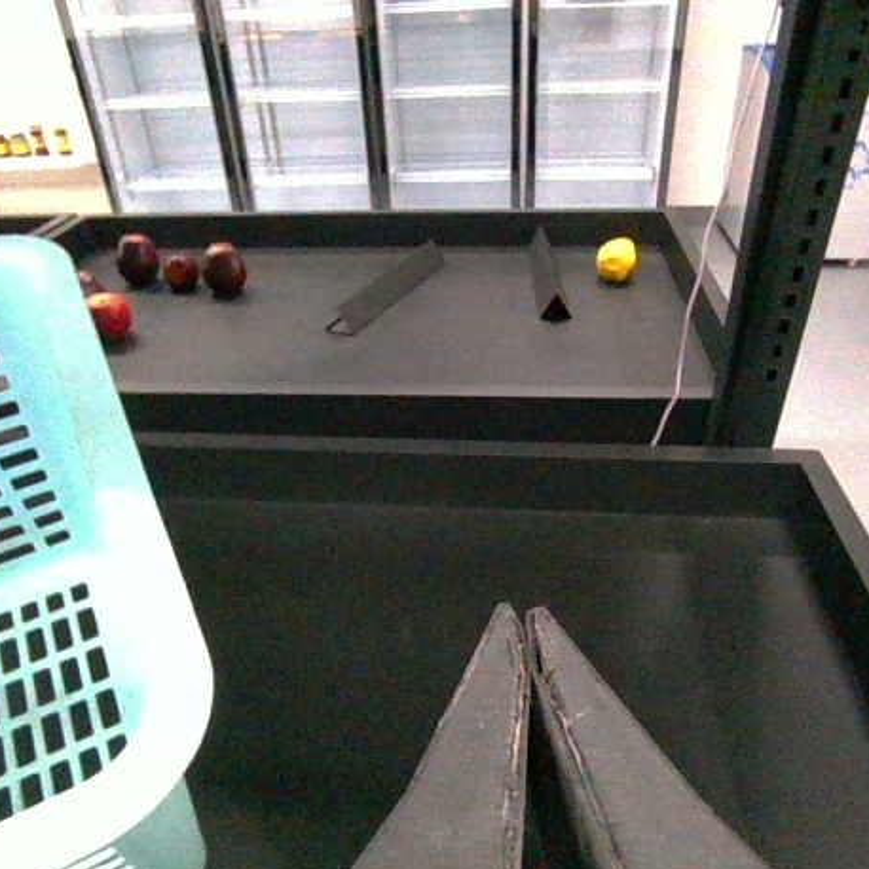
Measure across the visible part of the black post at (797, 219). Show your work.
Physical size ≈ 7.2 cm
Edge pixels: (748, 206), (830, 229)
Size in the image = √((830 - 748)² + (229 - 206)²) = 85 px
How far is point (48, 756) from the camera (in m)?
0.348
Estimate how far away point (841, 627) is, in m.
0.636
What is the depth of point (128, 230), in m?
1.506
